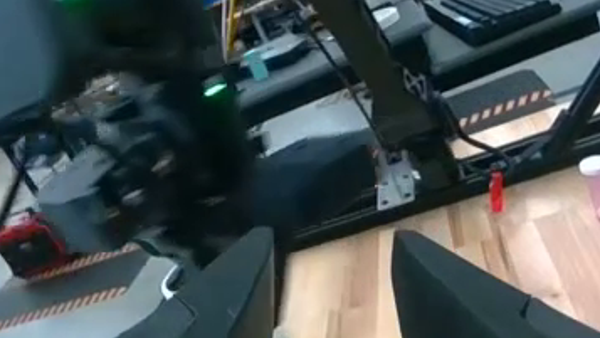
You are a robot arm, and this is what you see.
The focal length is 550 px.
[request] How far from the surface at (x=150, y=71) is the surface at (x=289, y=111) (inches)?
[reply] 32.1 inches
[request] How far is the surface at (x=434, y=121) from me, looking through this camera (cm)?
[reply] 62.4 centimetres
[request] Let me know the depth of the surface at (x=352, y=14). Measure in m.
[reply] 0.515 metres
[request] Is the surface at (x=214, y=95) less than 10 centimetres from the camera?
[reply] No
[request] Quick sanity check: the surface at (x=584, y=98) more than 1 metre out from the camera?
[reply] No
